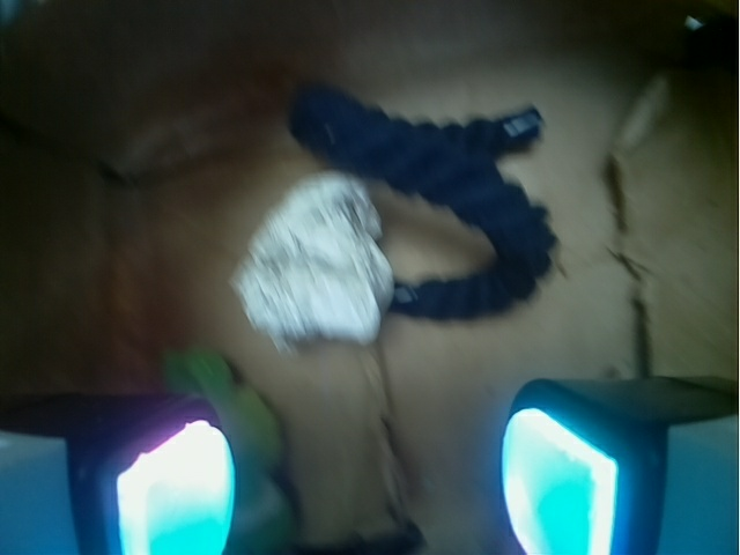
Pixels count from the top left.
> Give me the range from the camera to the surface at x=619, y=78. (Unit: mm) Return JSON.
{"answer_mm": 156}
> In three-dimensional space, how far apart are the surface at x=564, y=54 and the surface at x=616, y=74 in mm? Return JSON.
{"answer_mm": 25}
> Guess how far the surface at x=616, y=74 is from the lens. (Unit: mm) Return JSON.
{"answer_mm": 156}
> How far back from the lens is the surface at x=564, y=54 in mm? Return JSON.
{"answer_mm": 160}
